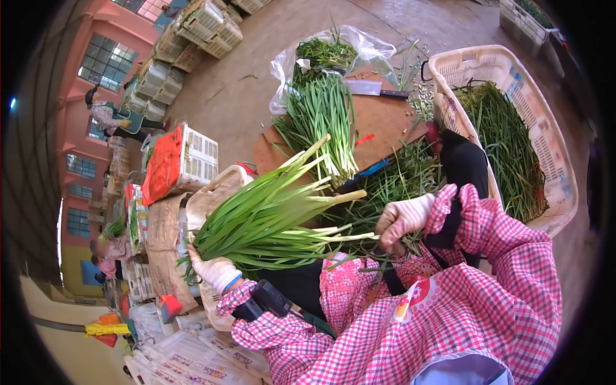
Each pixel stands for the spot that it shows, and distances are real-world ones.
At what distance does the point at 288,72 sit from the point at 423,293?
1062 millimetres

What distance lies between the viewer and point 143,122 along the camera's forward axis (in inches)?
85.89

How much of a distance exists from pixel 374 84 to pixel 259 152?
52.2 cm

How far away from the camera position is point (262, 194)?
0.251 meters

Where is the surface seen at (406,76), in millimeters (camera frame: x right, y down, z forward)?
(567, -607, 837)

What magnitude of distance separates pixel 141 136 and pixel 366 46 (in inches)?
107.08

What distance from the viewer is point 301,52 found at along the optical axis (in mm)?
870

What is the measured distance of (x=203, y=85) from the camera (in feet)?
6.356

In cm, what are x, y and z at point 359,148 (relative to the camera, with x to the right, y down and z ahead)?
(18.1, -12.2, 59.3)

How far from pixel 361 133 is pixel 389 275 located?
1.421 ft

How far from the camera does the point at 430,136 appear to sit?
70.2cm

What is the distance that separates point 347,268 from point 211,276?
353 mm

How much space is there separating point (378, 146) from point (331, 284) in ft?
1.369

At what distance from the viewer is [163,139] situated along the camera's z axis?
1.239 metres

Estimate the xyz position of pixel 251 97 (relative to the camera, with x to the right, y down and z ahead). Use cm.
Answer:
(-37.7, -68.6, 135.9)

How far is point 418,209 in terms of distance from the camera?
0.284m

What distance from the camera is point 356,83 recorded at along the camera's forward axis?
25.50 inches

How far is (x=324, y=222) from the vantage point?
894 mm
